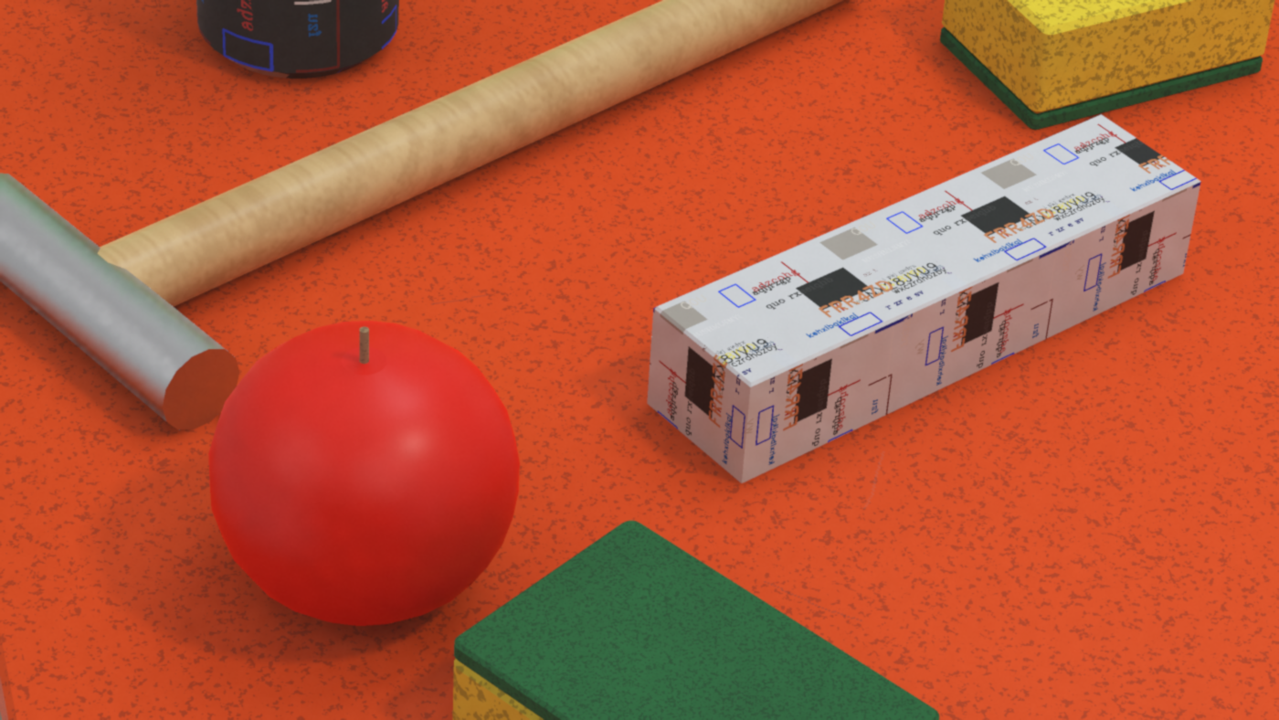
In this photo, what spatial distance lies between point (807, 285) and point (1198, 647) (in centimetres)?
15.5

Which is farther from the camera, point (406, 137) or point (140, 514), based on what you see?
point (406, 137)

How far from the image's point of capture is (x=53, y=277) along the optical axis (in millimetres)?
947

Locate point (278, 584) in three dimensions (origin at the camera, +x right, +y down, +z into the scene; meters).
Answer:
(-0.093, 0.058, 0.840)

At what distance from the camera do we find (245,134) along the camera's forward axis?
1.049 m

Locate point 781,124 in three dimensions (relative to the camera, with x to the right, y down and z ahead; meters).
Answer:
(0.047, -0.077, 1.069)

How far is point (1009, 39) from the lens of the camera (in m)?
1.070

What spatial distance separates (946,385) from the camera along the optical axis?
3.158 feet

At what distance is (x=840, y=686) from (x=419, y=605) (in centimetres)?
11.3

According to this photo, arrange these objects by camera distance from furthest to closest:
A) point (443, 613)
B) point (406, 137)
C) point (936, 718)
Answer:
point (406, 137) → point (443, 613) → point (936, 718)

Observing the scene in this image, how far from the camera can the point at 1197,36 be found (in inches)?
42.61

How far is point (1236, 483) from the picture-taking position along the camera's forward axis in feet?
3.069

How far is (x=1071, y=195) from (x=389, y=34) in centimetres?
24.4

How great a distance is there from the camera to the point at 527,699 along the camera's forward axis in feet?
2.658

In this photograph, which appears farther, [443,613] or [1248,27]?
[1248,27]

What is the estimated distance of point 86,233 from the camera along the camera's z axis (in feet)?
3.289

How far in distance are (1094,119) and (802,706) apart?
28.0cm
